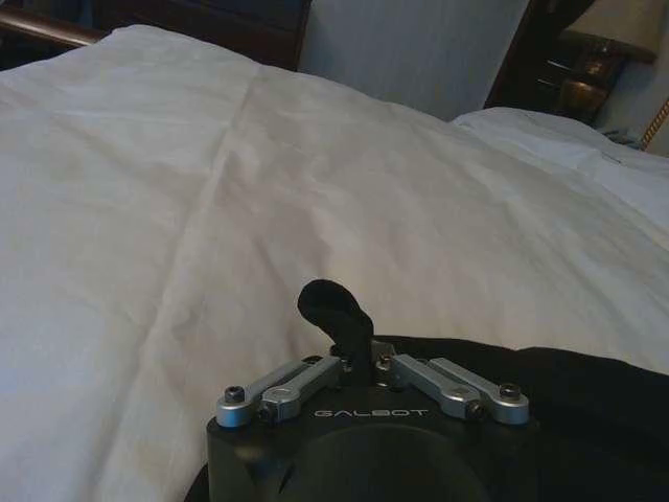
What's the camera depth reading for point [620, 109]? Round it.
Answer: 209 centimetres
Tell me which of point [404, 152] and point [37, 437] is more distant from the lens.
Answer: point [404, 152]
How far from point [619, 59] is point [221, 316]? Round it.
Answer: 249 centimetres
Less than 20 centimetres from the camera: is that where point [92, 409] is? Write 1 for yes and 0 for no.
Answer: 1
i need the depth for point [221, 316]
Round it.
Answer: 21 centimetres
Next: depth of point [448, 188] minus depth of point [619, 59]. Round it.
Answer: -144 centimetres
